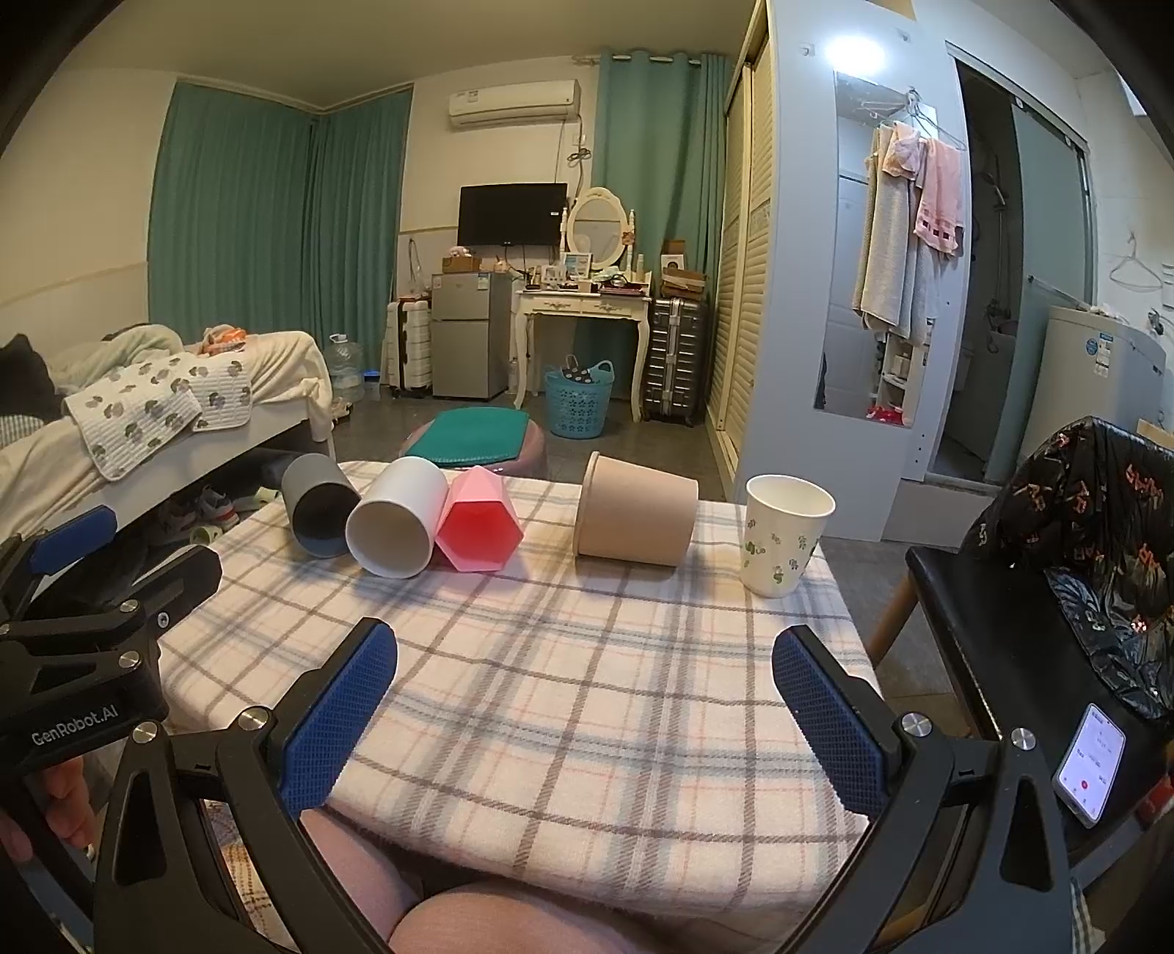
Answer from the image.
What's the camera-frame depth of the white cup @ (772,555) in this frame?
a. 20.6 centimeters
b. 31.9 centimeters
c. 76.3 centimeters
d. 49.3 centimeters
b.
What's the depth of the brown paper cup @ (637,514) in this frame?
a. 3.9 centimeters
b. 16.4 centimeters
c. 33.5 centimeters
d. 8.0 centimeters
c.
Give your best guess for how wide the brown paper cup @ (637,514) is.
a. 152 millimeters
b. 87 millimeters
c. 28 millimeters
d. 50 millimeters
b.
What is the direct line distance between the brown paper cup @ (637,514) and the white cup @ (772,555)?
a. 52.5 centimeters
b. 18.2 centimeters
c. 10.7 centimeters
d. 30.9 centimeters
c.
